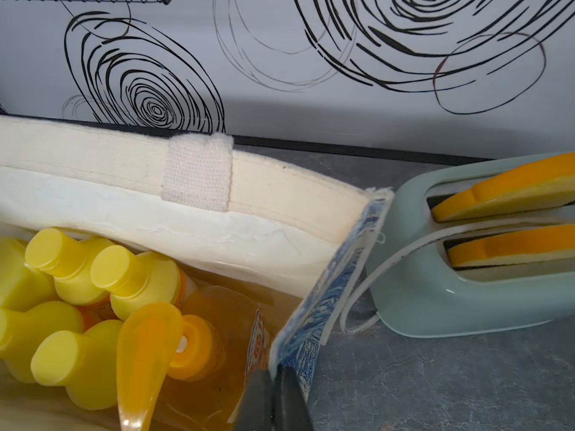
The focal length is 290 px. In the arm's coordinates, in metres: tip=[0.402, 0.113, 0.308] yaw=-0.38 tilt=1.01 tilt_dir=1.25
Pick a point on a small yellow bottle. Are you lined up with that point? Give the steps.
Small yellow bottle: pixel (144, 279)
Where the gripper would land if it went straight down: (296, 399)
Gap right in the image: about -0.098 m
Gap up in the image: about 0.063 m
Image right, in the arm's axes = (cos(yaw), sin(yaw)) = (cos(-0.38), sin(-0.38)) = (0.929, -0.371)
Image up, in the arm's axes = (-sin(yaw), cos(yaw)) = (0.371, 0.929)
Move = gap right * image right + gap up * image up = -0.098 * (0.929, -0.371) + 0.063 * (0.371, 0.929) = (-0.068, 0.095) m
Target = tip + move = (0.402, 0.113) + (-0.068, 0.095) = (0.334, 0.208) m
Length of the move = sqrt((-0.068)^2 + 0.095^2) = 0.117 m
Lined up (within 0.02 m)? 0.117 >= 0.02, so no
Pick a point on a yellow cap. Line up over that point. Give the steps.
Yellow cap: pixel (56, 254)
Where the gripper would land if it went straight down: (296, 399)
Gap right in the image: about -0.155 m
Gap up in the image: about 0.075 m
Image right, in the arm's axes = (cos(yaw), sin(yaw)) = (cos(-0.38), sin(-0.38)) = (0.929, -0.371)
Image up, in the arm's axes = (-sin(yaw), cos(yaw)) = (0.371, 0.929)
Move = gap right * image right + gap up * image up = -0.155 * (0.929, -0.371) + 0.075 * (0.371, 0.929) = (-0.116, 0.127) m
Target = tip + move = (0.402, 0.113) + (-0.116, 0.127) = (0.286, 0.240) m
Length of the move = sqrt((-0.116)^2 + 0.127^2) = 0.172 m
Lined up before moving (within 0.02 m)? 0.172 >= 0.02, so no
